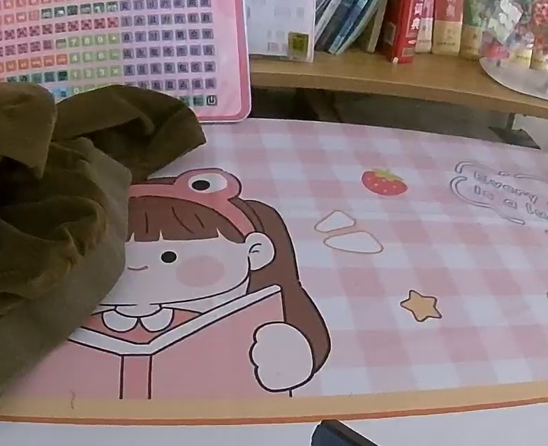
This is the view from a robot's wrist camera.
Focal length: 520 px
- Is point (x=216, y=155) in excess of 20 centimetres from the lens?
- Yes
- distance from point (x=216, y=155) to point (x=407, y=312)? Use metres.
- 0.204 metres or so.
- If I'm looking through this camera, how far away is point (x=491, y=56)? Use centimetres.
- 54.1 centimetres, roughly.
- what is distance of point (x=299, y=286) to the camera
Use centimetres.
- It's roughly 30.2 centimetres from the lens.
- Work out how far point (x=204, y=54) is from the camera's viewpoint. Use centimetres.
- Estimated at 45.6 centimetres.
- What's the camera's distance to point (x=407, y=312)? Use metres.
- Estimated at 0.295 metres.
